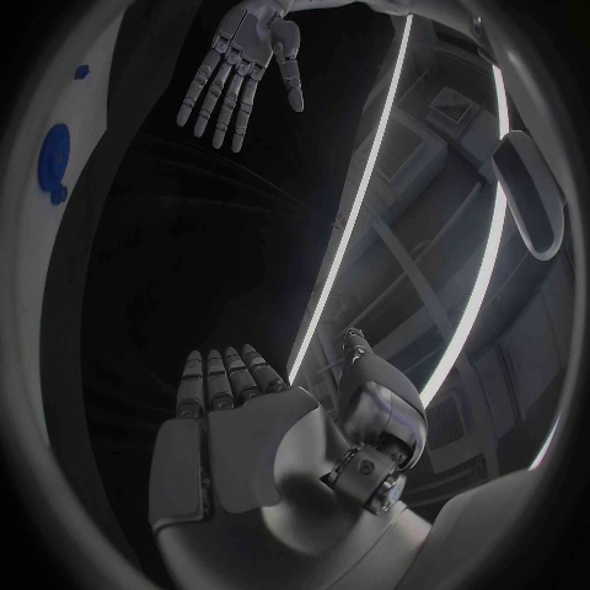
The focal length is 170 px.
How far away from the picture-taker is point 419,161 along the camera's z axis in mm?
1535

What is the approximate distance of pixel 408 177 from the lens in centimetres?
167.3

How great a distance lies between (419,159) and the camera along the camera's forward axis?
59.96 inches

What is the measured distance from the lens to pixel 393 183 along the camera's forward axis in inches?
72.50
